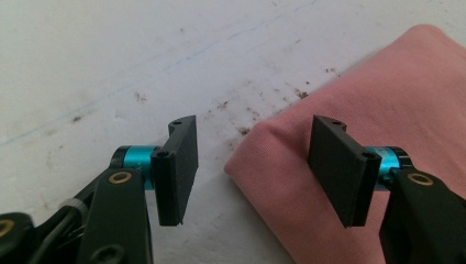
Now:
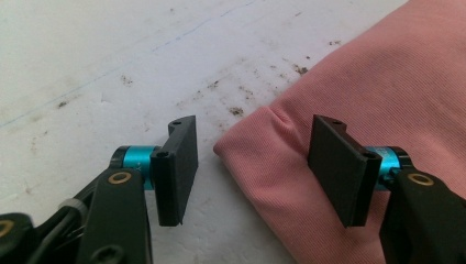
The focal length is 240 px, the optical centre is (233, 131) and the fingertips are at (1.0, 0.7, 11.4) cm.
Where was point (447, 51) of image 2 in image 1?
[433, 86]
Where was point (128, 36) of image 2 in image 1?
[140, 53]
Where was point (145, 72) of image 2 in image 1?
[158, 89]
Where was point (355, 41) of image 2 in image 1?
[350, 71]
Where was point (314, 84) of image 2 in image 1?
[316, 105]
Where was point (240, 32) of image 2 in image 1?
[246, 55]
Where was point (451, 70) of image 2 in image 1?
[437, 102]
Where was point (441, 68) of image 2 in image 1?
[429, 99]
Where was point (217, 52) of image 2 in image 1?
[225, 73]
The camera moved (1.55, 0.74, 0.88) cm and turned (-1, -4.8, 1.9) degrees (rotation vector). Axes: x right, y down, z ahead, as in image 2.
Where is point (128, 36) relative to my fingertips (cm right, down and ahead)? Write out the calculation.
Match in image 1: (140, 53)
Lens distortion: small
With the camera's turn undone = (140, 53) rotated by (1, 4.8, -1.9) degrees = (159, 53)
Shift in x = 159 - 128 = 31 px
Pixels from centre = 159 - 233 = -74 px
Depth = (focal length · move right - pixels from centre · move ahead) / shift = (240 · 1.55 - (-74) · 0.88) / 31 = (372 - (-65.12)) / 31 = 437.12 / 31 = 14.1 cm
Right of the camera = (x - centre x) · depth / focal length = (128 - 233) · 14.1 / 240 = -6.2 cm
Down from the camera = (y - centre y) · depth / focal length = (36 - 131) · 14.1 / 240 = -5.6 cm
From the fingertips = (right, down, depth) - fingertips = (-6.2, -5.6, 14.1) - (1.0, 0.7, 11.4) = (-7.2, -6.3, 2.7) cm
If I closed now, would that point be between the fingertips? no
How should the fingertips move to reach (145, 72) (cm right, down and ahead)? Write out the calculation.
Match in image 1: (158, 89)
Lens distortion: small
With the camera's turn undone = (158, 89) rotated by (1, 4.8, -1.9) degrees = (178, 88)
Shift in x = 178 - 145 = 33 px
Pixels from centre = 178 - 233 = -55 px
Depth = (focal length · move right - pixels from centre · move ahead) / shift = (240 · 1.55 - (-55) · 0.88) / 33 = (372 - (-48.4)) / 33 = 420.4 / 33 = 12.7 cm
Right of the camera = (x - centre x) · depth / focal length = (145 - 233) · 12.7 / 240 = -4.7 cm
Down from the camera = (y - centre y) · depth / focal length = (72 - 131) · 12.7 / 240 = -3.1 cm
From the fingertips = (right, down, depth) - fingertips = (-4.7, -3.1, 12.7) - (1.0, 0.7, 11.4) = (-5.7, -3.8, 1.3) cm
If I closed now, would that point be between the fingertips? no
